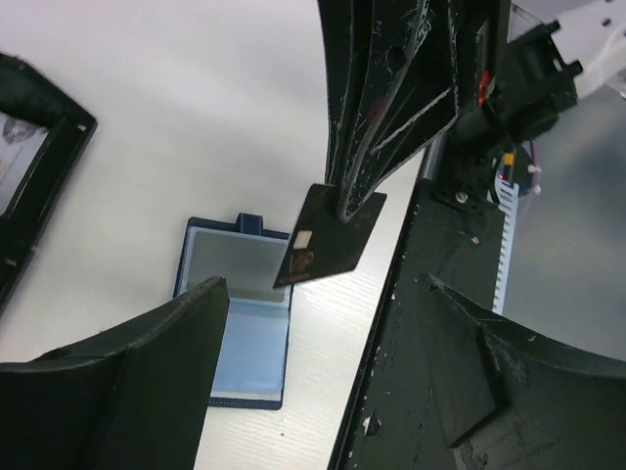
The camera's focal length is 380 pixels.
Q: How far into the scene is the dark credit card, counting from the camera in centimeters? Leave out the unit.
A: 20.2
Q: How much lateral travel brings the tool tip in line with the dark credit card in centimeters? Leave out the unit. Positive means left.
A: -0.3
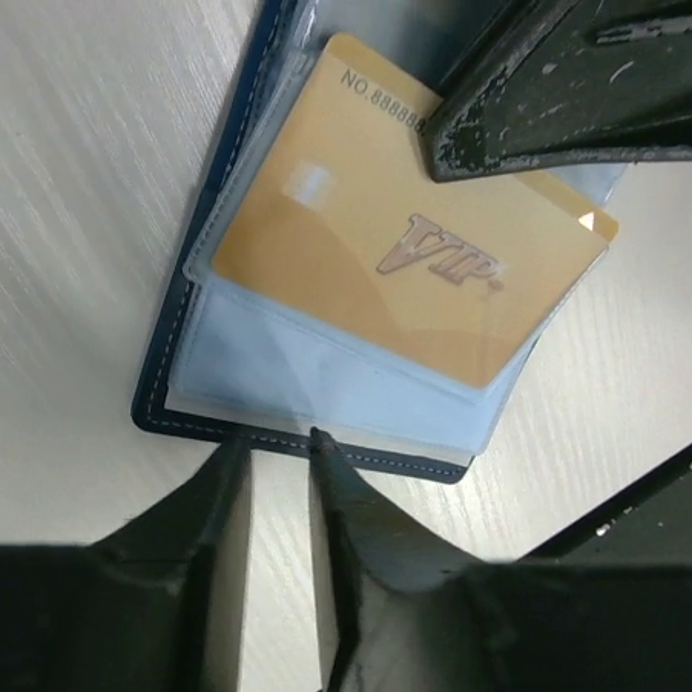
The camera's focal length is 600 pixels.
Q: How far into the scene is the gold credit card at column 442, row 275, counting from the camera in centimeters? Leave out the unit.
A: 14.2
Q: How much lateral travel brings the tool tip in line with the gold credit card in centimeters? Leave out the unit. Count left as positive.
A: -3.9
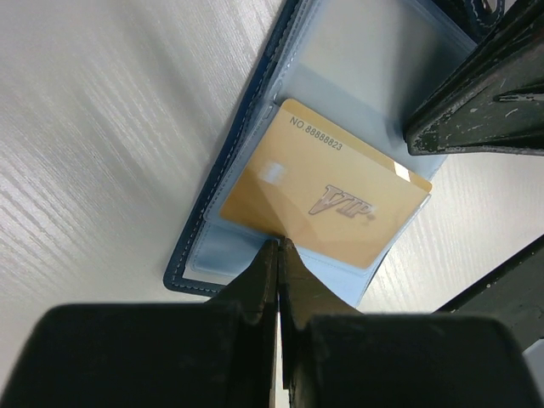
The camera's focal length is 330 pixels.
Q: How far into the scene is the gold credit card, counting from the camera in centimeters? Leave out the unit.
A: 13.7
Q: How much lateral travel brings the tool tip in line with the gold credit card in centimeters? Leave out the unit. Count left as positive.
A: -1.5
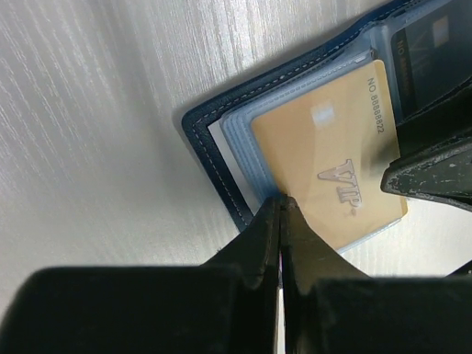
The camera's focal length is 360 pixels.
Q: How far into the scene is the gold card, counting from the camera in centimeters? Leave out the unit.
A: 14.0
Q: How much lateral travel brings the tool tip in line with the gold card in centimeters? Leave out the unit. Count left as positive.
A: -1.8
